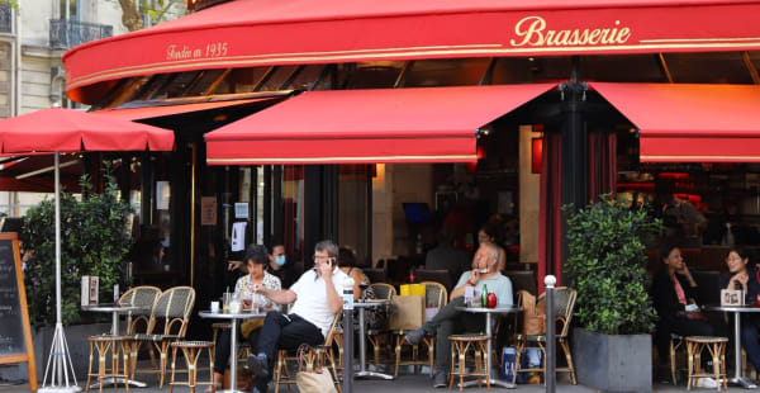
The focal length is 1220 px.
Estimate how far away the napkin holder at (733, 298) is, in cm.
1171.1
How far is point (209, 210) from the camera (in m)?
15.102
